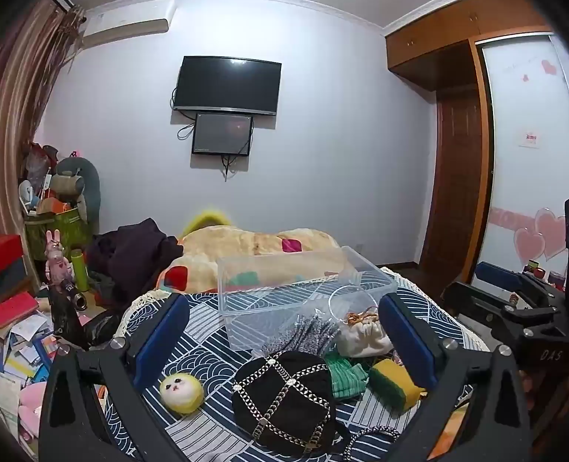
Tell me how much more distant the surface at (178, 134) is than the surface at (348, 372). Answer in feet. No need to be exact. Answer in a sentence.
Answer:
The surface at (178, 134) is farther by 4 ft.
